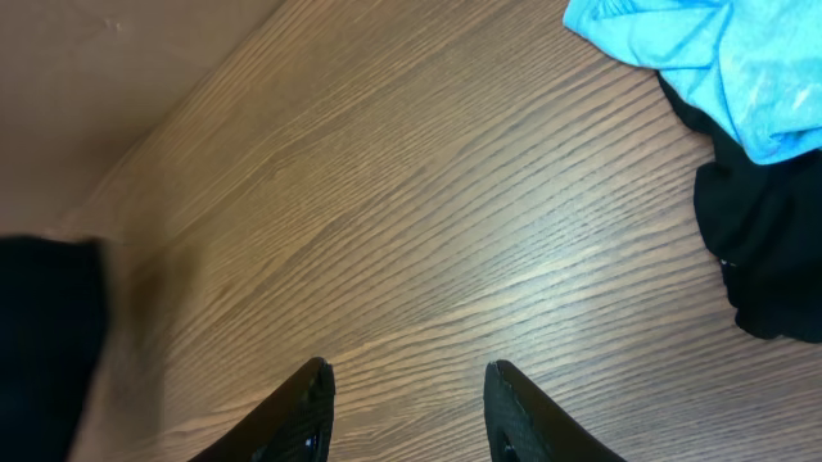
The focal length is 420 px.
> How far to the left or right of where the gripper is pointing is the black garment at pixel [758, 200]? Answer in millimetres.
Right: 198 mm.
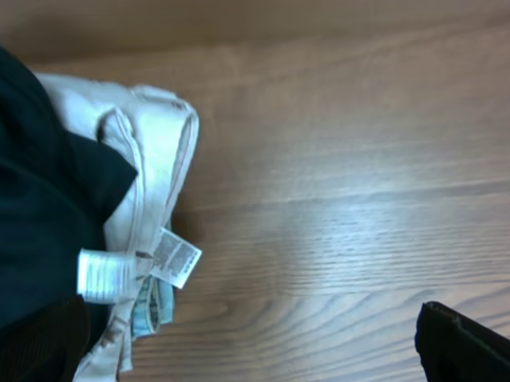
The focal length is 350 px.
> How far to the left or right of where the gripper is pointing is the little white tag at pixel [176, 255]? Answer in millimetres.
Left: 64 mm.
